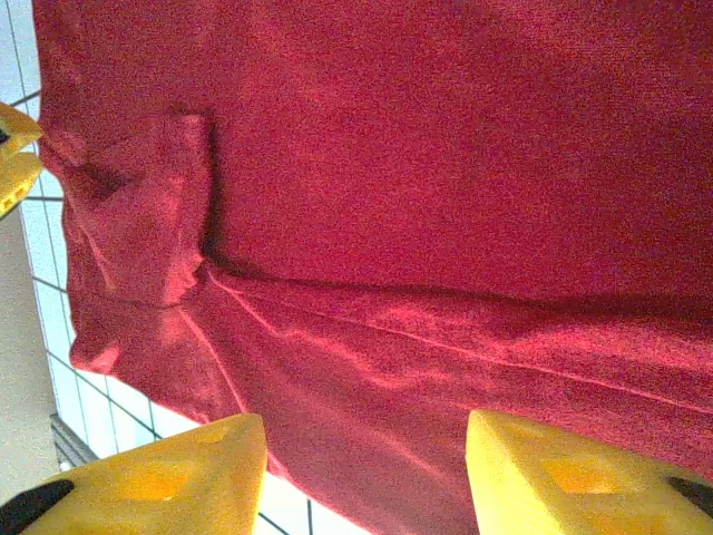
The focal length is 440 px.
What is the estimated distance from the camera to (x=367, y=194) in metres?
0.176

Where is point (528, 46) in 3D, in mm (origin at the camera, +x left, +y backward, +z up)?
(-50, -127, 66)

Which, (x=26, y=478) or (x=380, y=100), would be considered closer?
(x=380, y=100)

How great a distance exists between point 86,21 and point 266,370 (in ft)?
0.940

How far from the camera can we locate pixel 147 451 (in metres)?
0.073

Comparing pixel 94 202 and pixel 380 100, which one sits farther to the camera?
pixel 94 202

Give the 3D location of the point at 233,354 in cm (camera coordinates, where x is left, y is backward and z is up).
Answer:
(7.1, -25.4, -4.8)

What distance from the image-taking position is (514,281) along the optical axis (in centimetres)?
14.3

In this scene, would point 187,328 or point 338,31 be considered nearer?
point 338,31

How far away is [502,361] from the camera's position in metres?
0.149

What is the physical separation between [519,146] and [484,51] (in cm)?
3.2

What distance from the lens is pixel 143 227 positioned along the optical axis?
0.967ft

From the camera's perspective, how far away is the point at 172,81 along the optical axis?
0.255 m

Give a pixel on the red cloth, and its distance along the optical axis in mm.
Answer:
(423,223), 162 mm

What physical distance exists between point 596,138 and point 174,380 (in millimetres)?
300

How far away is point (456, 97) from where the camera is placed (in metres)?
0.144

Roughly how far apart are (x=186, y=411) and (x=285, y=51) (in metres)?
0.245

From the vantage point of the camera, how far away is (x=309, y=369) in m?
0.215
